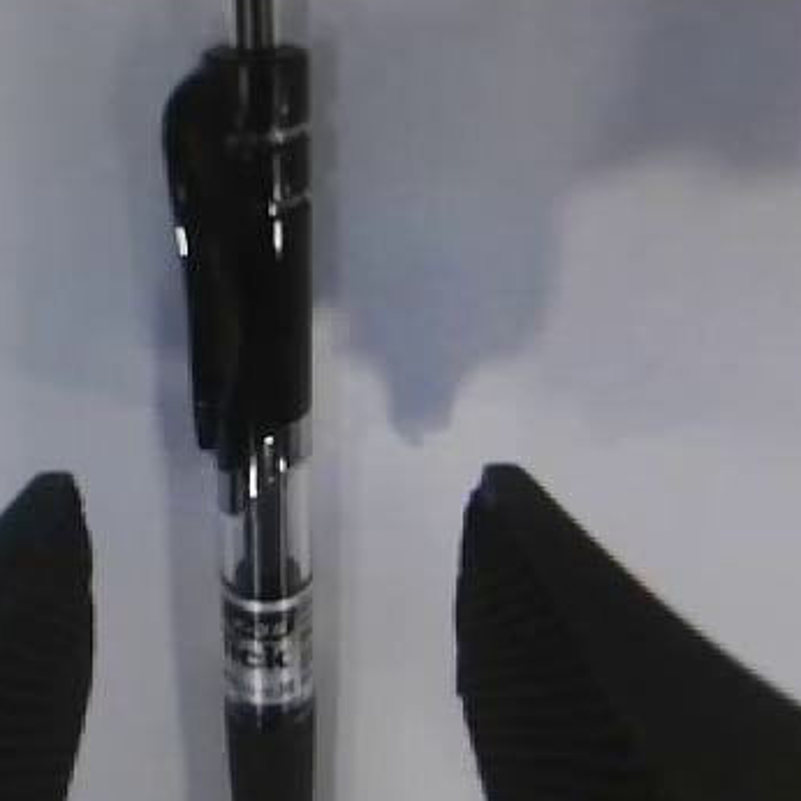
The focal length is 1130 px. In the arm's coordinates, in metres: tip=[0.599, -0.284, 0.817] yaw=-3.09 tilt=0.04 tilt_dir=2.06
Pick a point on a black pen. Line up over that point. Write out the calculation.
Black pen: at (237, 140)
Going straight down, the gripper lands at: (265, 435)
Gap right in the image: about -0.003 m
Gap up in the image: about 0.035 m
Image right, in the arm's axes = (cos(yaw), sin(yaw)) = (cos(-3.09), sin(-3.09)) = (-0.999, -0.052)
Image up, in the arm's axes = (-sin(yaw), cos(yaw)) = (0.052, -0.999)
Move = gap right * image right + gap up * image up = -0.003 * (-0.999, -0.052) + 0.035 * (0.052, -0.999) = (0.005, -0.035) m
Goal = tip + move = (0.599, -0.284) + (0.005, -0.035) = (0.604, -0.319) m
Length of the move = sqrt(0.005^2 + (-0.035)^2) = 0.035 m
Lined up before the move (within 0.02 m)? 0.035 >= 0.02, so no
